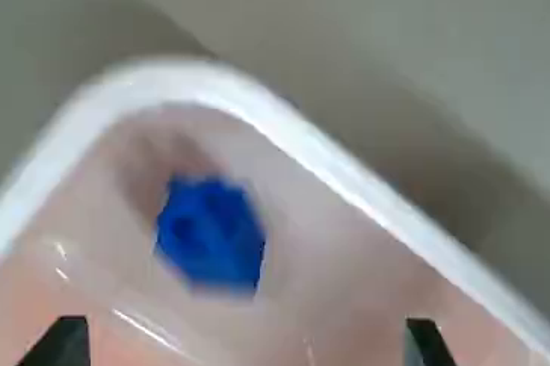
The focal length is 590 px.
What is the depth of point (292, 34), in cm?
37.4
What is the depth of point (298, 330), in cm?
42.4
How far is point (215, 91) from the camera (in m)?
0.235
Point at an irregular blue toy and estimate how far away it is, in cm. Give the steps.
Position in the image: (209, 230)
Opposite edges: (204, 287), (217, 177)
Apparent size = √((217 − 204)² + (287 − 177)²) = 111 px
Actual size ≈ 6.9 cm
Depth = focal length × actual size ÷ apparent size = 590 × 6.9 ÷ 111 = 36.7 cm
